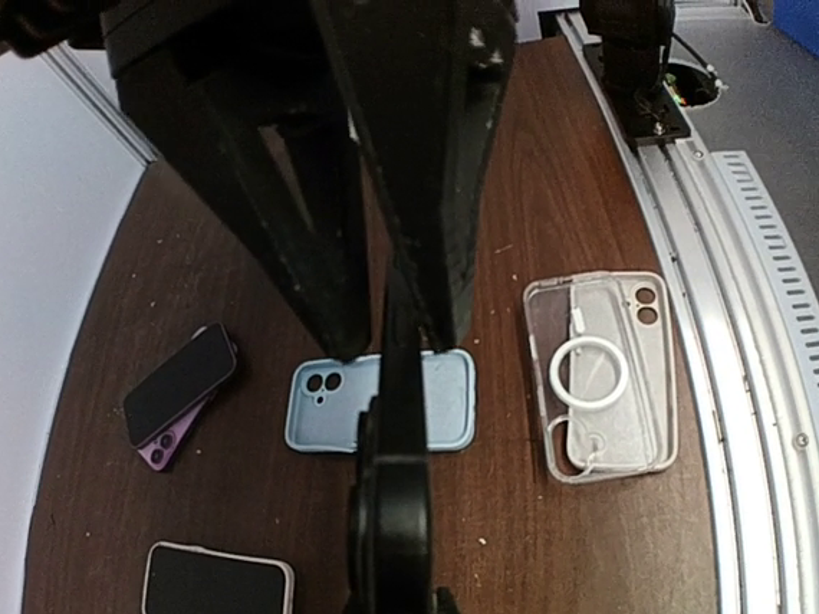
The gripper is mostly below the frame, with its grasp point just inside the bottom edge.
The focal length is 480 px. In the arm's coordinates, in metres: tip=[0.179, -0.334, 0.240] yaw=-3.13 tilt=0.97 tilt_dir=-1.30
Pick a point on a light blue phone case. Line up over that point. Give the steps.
Light blue phone case: at (322, 416)
Spot straight below the gripper: (523, 601)
Gap right in the image ≈ -0.148 m
Gap up in the image ≈ 0.147 m
Image right, in the arm's axes = (cos(yaw), sin(yaw)) = (cos(-3.13), sin(-3.13)) = (-1.000, -0.012)
Image up, in the arm's axes = (-sin(yaw), cos(yaw)) = (0.012, -1.000)
Move = gap right · image right + gap up · image up = -0.148 · (-1.000, -0.012) + 0.147 · (0.012, -1.000) = (0.150, -0.145) m
New position = tip + move = (0.179, -0.334) + (0.150, -0.145) = (0.329, -0.479) m
Distance to move = √(0.150² + (-0.145)²) = 0.209 m
Already lined up (within 0.02 m)? 0.209 ≥ 0.02, so no
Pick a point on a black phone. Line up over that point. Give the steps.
Black phone: at (227, 600)
Spot straight below the gripper: (523, 601)
Gap right in the image ≈ -0.223 m
Gap up in the image ≈ -0.005 m
Image right, in the arm's axes = (cos(yaw), sin(yaw)) = (cos(-3.13), sin(-3.13)) = (-1.000, -0.012)
Image up, in the arm's axes = (-sin(yaw), cos(yaw)) = (0.012, -1.000)
Move = gap right · image right + gap up · image up = -0.223 · (-1.000, -0.012) + (-0.005) · (0.012, -1.000) = (0.223, 0.008) m
New position = tip + move = (0.179, -0.334) + (0.223, 0.008) = (0.402, -0.326) m
Distance to move = √(0.223² + 0.008²) = 0.223 m
Already lined up (within 0.02 m)? 0.223 ≥ 0.02, so no
